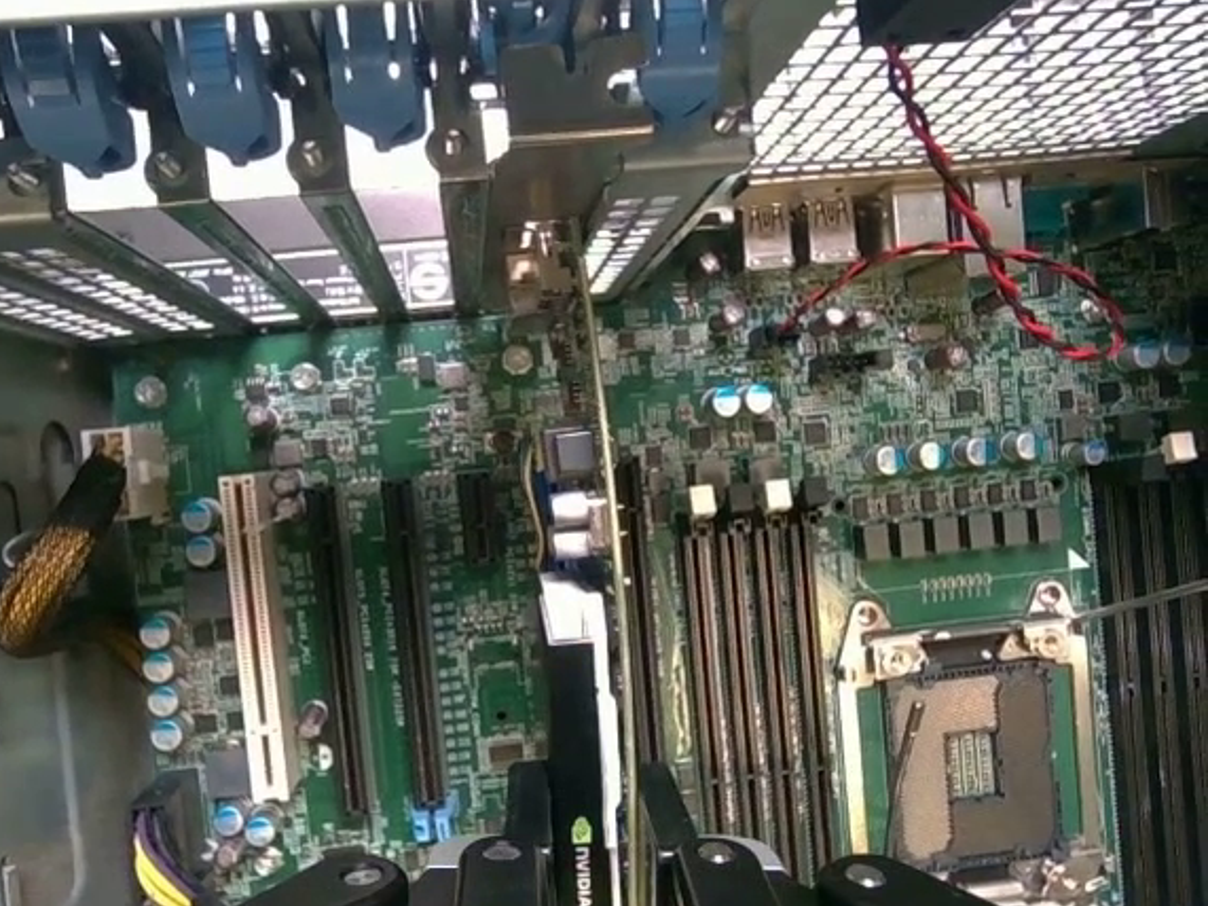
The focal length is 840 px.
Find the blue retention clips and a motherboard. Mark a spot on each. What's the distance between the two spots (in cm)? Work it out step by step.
Blue retention clips: pixel (235, 77), depth: about 10.5 cm
Motherboard: pixel (470, 574), depth: about 23.3 cm
Gap in the image plane: about 8.1 cm
Depth gap = 23.3 - 10.5 = 12.8 cm
Distance = sqrt(gap in the image plane^2 + depth gap^2) = sqrt(8.1^2 + 12.8^2) = 15.1 cm
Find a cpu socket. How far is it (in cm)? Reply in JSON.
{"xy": [965, 754], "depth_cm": 24.0}
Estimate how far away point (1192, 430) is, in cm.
24.4
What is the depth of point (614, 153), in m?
0.123
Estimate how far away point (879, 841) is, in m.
0.239
